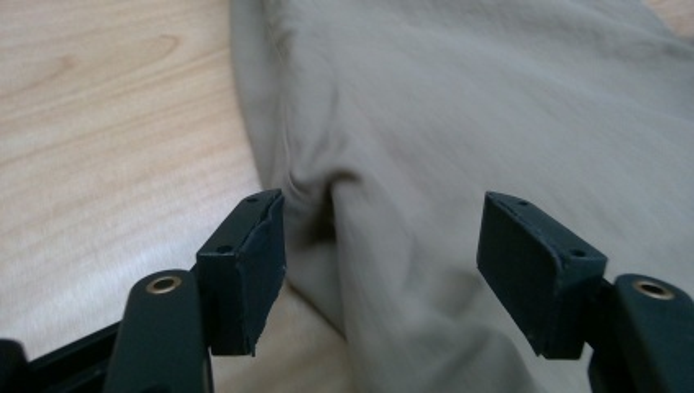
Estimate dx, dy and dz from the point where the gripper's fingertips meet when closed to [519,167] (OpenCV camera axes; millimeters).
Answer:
(50, -17, 8)

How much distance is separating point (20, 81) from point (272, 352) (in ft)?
0.47

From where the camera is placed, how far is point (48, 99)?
0.14 metres

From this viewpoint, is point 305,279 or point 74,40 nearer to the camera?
point 305,279

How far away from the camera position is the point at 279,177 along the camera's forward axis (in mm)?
108

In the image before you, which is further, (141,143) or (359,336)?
(141,143)

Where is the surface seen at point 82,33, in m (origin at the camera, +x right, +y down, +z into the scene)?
(-0.115, -0.071, 0.153)

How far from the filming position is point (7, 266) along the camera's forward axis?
0.11 metres

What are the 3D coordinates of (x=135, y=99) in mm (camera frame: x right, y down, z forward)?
(-85, -39, 141)

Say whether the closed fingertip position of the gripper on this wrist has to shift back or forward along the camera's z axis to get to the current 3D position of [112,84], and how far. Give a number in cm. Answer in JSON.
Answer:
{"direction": "forward", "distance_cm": 2.9}

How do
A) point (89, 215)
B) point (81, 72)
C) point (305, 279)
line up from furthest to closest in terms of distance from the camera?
1. point (81, 72)
2. point (89, 215)
3. point (305, 279)

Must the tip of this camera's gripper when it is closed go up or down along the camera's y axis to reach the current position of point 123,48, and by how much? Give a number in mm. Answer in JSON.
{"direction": "up", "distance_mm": 72}

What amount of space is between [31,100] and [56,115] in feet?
0.04

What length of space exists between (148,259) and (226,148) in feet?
0.16

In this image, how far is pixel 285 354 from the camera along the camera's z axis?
106mm

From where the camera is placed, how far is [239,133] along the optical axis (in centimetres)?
14.0

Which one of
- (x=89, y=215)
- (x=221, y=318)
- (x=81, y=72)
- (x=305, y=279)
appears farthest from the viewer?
(x=81, y=72)

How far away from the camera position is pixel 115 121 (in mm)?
135

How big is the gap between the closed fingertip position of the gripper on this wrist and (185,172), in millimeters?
72

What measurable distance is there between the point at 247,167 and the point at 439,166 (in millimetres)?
69

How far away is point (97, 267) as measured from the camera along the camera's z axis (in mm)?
109

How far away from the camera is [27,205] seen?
0.12m

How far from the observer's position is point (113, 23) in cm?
15.9

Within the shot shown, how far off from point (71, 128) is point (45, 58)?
0.04 m

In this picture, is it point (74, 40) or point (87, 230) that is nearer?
point (87, 230)

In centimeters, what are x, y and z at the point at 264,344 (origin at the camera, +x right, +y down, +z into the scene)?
(-2.5, 4.4, 10.6)

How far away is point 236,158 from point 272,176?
0.098ft
